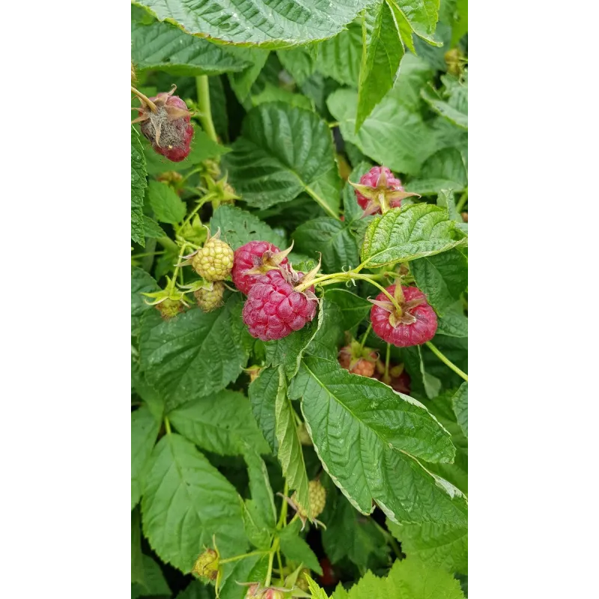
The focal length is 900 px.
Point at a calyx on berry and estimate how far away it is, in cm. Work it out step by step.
Pixel: (379, 191)
Edges: (350, 184), (419, 195)
Size in the image = √((419 - 350)² + (195 - 184)²) = 70 px
Real size ≈ 2.3 cm
Depth = focal length · real size / size in the image = 900 · 2.3 / 70 = 29.6 cm
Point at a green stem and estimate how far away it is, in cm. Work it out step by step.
Pixel: (205, 106)
Edges: (200, 75), (213, 141)
Size in the image = √((213 - 200)² + (141 - 75)²) = 67 px
Real size ≈ 2.5 cm
Depth = focal length · real size / size in the image = 900 · 2.5 / 67 = 33.6 cm
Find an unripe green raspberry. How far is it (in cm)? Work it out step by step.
Pixel: (213, 260)
Edges: (205, 278), (222, 241)
Size in the image = √((222 - 205)² + (278 - 241)²) = 41 px
Real size ≈ 1.3 cm
Depth = focal length · real size / size in the image = 900 · 1.3 / 41 = 28.5 cm
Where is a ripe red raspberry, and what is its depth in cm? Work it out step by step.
Pixel: (167, 126)
Edges: (157, 95), (179, 162)
Size in the image = √((179 - 157)² + (162 - 95)²) = 71 px
Real size ≈ 2.1 cm
Depth = focal length · real size / size in the image = 900 · 2.1 / 71 = 26.6 cm
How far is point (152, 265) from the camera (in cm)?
32.9
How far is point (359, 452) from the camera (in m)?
0.281
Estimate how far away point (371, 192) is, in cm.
28.9
